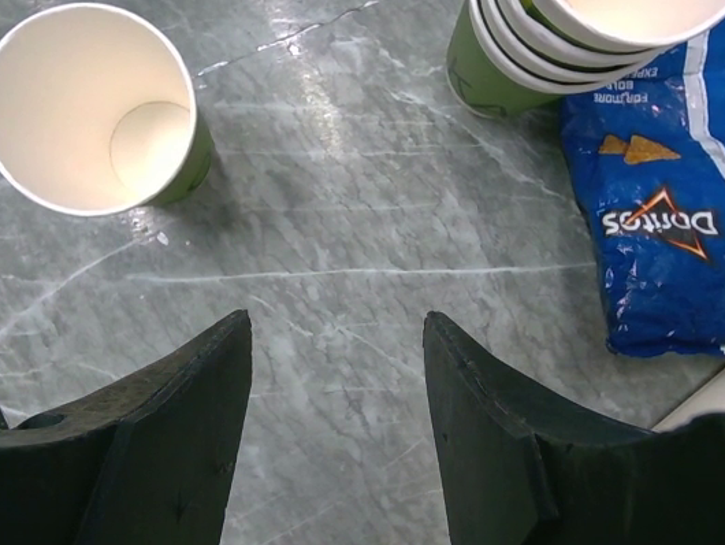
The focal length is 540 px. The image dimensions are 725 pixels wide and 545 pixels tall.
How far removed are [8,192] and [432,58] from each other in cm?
27.6

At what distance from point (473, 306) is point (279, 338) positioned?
4.93 inches

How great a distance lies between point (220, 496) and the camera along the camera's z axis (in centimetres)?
11.7

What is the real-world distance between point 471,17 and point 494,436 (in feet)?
0.71

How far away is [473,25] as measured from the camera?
239 millimetres

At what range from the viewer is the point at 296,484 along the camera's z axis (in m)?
0.34

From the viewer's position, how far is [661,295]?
0.917 ft

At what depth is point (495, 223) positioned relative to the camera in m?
0.35

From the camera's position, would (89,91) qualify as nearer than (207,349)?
No

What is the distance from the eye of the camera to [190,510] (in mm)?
96

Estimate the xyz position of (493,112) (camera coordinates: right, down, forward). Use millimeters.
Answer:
(79, -97, 325)

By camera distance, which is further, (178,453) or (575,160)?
(575,160)

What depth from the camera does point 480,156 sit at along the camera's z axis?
343 millimetres

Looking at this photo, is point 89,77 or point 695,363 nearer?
point 89,77

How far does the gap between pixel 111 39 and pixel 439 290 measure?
0.23m

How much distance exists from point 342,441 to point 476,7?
0.847 ft

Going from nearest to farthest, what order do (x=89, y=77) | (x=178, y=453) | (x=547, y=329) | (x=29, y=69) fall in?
(x=178, y=453), (x=29, y=69), (x=89, y=77), (x=547, y=329)

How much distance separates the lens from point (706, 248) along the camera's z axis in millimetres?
285

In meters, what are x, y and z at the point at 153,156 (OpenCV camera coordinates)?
(-0.127, -0.070, 0.323)

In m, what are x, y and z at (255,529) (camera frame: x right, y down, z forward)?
(-0.068, 0.163, 0.344)

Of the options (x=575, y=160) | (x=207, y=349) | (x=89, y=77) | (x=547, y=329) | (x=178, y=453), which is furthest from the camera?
(x=547, y=329)

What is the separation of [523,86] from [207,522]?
22.3 centimetres

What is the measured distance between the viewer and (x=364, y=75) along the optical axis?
335mm
